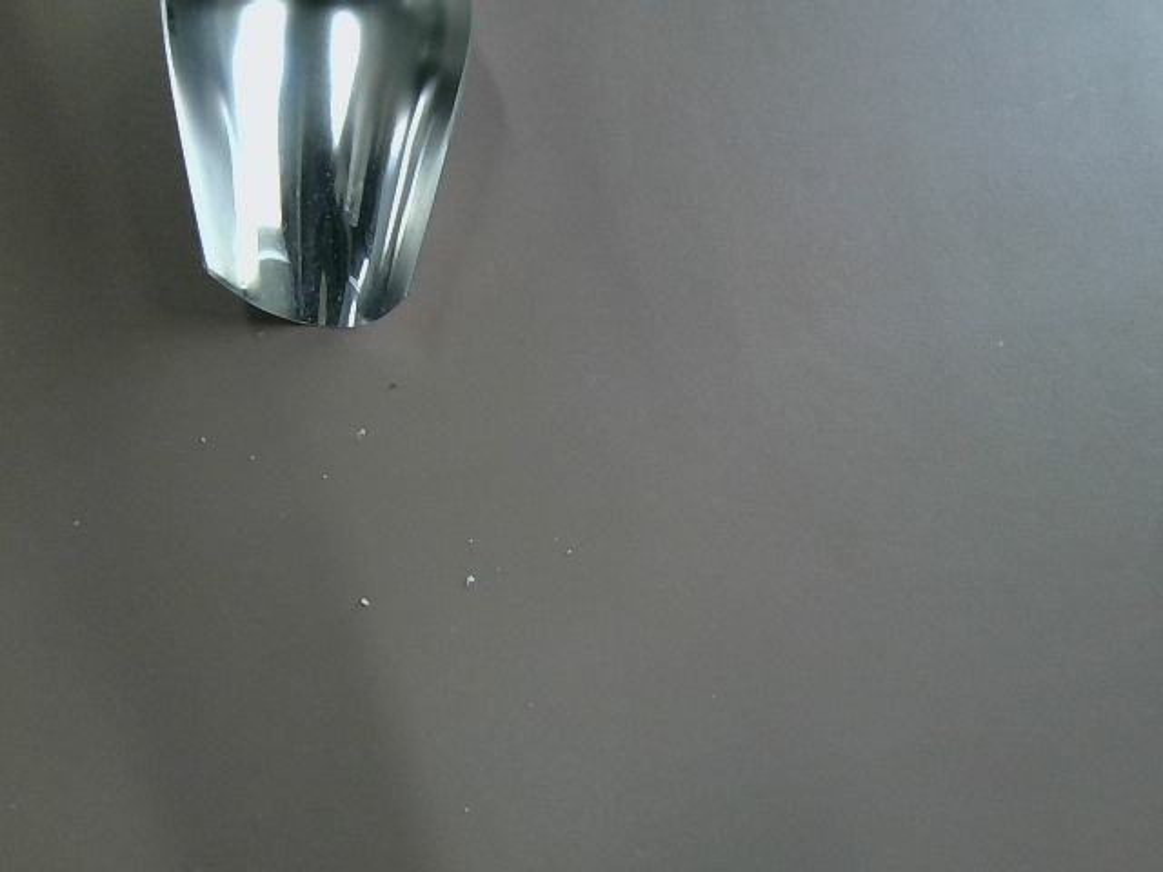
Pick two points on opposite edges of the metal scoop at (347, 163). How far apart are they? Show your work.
Physical size ~ 8.1 cm
Opposite edges: (186, 163), (440, 163)
Size in the image = 440 - 186 = 254 px
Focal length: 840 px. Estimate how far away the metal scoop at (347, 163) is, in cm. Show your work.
Depth = focal length * physical size / size in the image = 840 * 8.1 / 254 = 26.8 cm
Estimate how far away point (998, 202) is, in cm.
32.1
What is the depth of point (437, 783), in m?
0.315
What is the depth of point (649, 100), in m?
0.311
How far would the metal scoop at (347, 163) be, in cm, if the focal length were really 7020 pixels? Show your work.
Depth = focal length * physical size / size in the image = 7020 * 8.1 / 254 = 223.9 cm
